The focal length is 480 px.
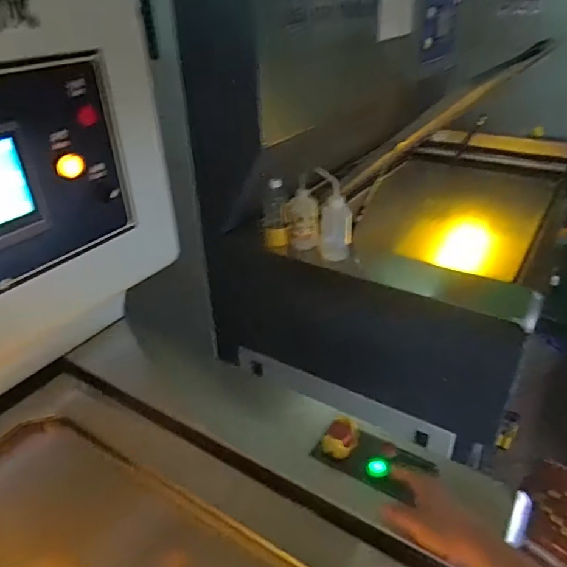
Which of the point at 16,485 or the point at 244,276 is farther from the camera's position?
the point at 244,276

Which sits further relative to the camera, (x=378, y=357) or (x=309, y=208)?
(x=378, y=357)

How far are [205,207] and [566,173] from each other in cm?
190.9

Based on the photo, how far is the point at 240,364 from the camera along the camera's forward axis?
1703 mm

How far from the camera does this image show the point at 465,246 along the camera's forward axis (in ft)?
6.725

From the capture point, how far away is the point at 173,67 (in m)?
1.319

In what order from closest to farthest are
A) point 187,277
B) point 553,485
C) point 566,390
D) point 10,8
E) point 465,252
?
point 10,8 → point 553,485 → point 187,277 → point 566,390 → point 465,252

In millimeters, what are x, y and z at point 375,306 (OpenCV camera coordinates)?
(269, 67, 1412)

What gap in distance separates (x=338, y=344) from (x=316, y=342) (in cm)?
8.3

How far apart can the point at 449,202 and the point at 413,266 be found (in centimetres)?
57.6

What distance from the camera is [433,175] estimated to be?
6.898ft

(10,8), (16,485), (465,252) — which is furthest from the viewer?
(465,252)

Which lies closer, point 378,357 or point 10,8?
point 10,8

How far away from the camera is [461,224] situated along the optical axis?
206.2cm

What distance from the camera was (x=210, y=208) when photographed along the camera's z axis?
1555 millimetres

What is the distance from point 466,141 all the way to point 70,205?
2372 mm

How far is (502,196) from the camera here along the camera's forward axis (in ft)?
6.431

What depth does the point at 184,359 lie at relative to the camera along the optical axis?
1.712 m

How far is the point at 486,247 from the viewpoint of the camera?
2.007m

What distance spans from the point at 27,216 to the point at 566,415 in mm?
1995

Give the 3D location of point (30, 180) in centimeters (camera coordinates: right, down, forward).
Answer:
(-31.9, -12.9, 61.3)

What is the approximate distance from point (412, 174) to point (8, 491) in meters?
1.835

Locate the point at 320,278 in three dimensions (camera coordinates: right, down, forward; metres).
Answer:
(0.114, -0.016, 1.491)
